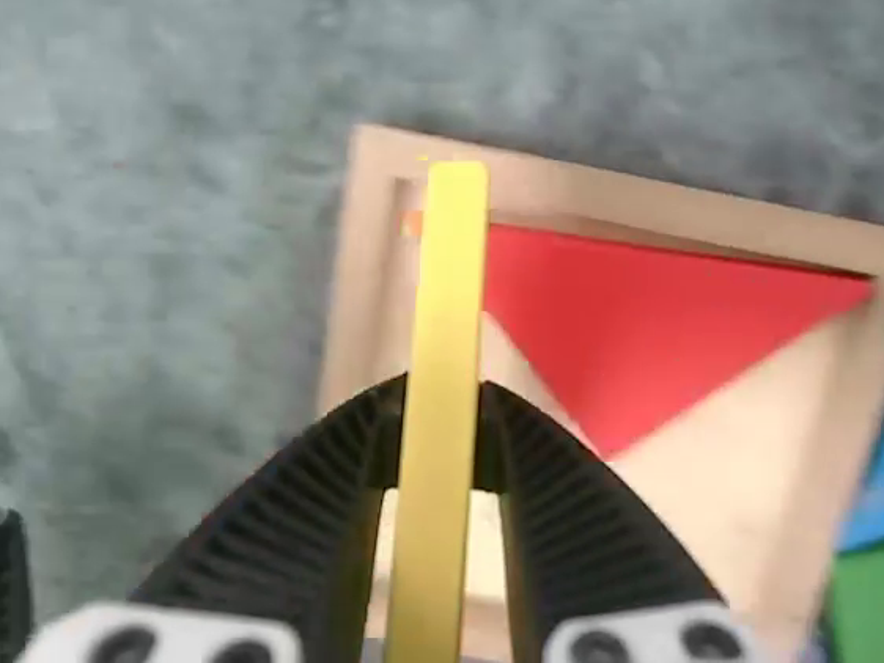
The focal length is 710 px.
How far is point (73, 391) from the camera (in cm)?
18.2
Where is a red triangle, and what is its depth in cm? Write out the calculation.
Pixel: (637, 332)
Endpoints: (658, 426), (681, 252)
Apparent size = √((681 - 658)² + (426 - 252)²) = 176 px
Physical size ≈ 4.0 cm
Distance = focal length × physical size / apparent size = 710 × 4.0 / 176 = 16.1 cm
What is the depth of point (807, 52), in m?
0.14
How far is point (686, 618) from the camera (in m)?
0.07
